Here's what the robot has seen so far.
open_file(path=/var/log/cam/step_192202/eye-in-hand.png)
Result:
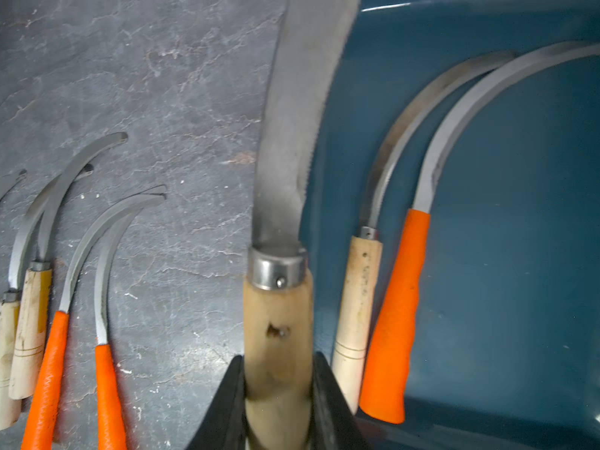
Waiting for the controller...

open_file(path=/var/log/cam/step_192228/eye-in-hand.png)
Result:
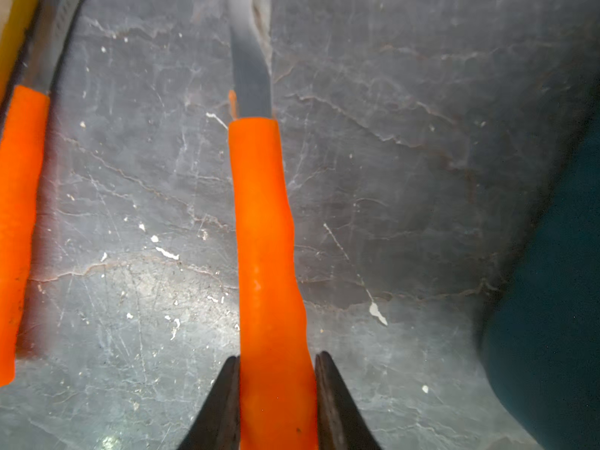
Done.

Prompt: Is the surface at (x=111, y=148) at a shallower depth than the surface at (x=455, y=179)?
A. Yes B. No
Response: A

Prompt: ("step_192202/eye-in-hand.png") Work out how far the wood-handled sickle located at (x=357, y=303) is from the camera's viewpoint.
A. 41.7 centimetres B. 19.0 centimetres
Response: B

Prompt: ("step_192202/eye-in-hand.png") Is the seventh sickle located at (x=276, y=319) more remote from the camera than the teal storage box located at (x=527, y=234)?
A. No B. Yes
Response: A

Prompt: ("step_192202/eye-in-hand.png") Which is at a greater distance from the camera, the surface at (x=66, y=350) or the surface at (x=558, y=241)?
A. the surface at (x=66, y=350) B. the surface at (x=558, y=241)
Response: A

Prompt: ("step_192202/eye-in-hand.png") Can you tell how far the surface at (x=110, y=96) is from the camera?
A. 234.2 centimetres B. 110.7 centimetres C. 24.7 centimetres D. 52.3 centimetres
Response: C

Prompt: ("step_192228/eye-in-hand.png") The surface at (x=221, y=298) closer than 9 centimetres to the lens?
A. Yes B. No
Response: B

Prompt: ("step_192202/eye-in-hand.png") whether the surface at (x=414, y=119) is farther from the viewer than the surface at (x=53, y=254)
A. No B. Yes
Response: A

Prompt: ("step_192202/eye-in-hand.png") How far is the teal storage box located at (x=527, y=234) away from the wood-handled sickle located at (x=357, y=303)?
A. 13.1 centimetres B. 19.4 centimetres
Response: A

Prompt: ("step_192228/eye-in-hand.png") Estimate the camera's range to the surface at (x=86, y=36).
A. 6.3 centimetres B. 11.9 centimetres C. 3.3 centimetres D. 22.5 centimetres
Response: B

